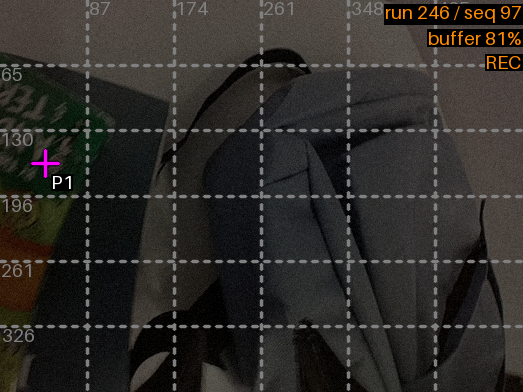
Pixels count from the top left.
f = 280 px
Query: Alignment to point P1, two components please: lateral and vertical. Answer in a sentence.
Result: The offset is 2.7 inches to the left and 2.5 inches up.
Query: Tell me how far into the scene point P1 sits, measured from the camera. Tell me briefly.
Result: 2.9 inches from the camera.
